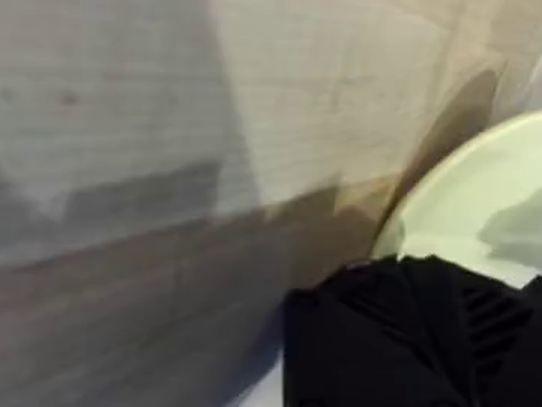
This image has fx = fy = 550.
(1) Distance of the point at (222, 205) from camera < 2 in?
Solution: No.
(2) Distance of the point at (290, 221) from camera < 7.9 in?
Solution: Yes.
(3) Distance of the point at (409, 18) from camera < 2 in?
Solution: No.
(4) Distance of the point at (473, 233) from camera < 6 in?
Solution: No.
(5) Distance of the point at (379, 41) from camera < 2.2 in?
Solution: No.
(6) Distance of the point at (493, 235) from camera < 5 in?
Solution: No.
